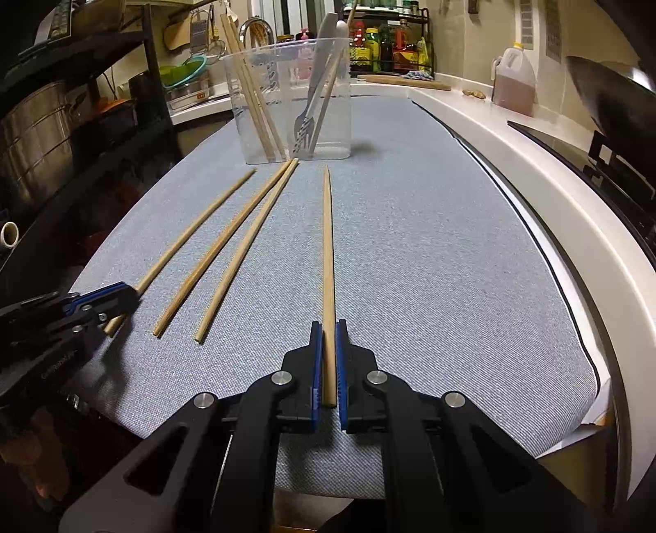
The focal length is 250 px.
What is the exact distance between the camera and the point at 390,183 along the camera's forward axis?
0.782 ft

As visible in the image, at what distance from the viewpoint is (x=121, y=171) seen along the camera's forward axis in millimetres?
558

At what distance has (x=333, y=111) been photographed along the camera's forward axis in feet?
0.84

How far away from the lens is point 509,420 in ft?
0.27

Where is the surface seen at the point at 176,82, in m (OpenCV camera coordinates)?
(-0.725, -0.893, 0.786)

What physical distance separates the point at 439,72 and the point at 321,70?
96.0cm

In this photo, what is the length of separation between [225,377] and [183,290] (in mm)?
73

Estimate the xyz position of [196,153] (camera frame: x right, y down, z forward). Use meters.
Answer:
(-0.241, -0.212, 0.384)

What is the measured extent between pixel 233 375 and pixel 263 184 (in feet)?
0.67

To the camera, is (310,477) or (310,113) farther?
(310,113)

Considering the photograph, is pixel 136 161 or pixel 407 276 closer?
pixel 407 276

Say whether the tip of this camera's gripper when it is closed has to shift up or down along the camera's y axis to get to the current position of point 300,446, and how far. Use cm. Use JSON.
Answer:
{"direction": "down", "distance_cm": 4.2}

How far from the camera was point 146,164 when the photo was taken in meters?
0.72

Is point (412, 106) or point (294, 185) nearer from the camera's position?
point (294, 185)

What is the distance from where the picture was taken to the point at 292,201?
0.741 ft

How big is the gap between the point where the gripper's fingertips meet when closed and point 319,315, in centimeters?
1.6

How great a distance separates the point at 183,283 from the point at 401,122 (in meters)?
0.44

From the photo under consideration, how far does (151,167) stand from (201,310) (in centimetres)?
94.1

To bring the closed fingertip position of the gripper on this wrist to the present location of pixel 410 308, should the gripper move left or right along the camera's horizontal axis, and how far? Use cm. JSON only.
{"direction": "right", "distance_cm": 4.7}

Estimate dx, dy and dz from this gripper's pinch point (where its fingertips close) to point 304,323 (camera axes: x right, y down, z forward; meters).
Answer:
(-0.014, -0.006, 0.008)

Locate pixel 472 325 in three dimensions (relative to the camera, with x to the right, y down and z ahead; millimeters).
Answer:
(84, 33, 125)

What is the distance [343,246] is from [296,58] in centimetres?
21.9

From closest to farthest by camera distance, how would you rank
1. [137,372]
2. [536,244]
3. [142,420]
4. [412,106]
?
[142,420] → [137,372] → [536,244] → [412,106]

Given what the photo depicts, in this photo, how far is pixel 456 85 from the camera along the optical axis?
63.8cm

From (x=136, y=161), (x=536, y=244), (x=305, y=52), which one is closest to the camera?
(x=536, y=244)

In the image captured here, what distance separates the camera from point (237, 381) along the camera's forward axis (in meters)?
0.11

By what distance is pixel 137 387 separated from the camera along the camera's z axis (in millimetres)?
106
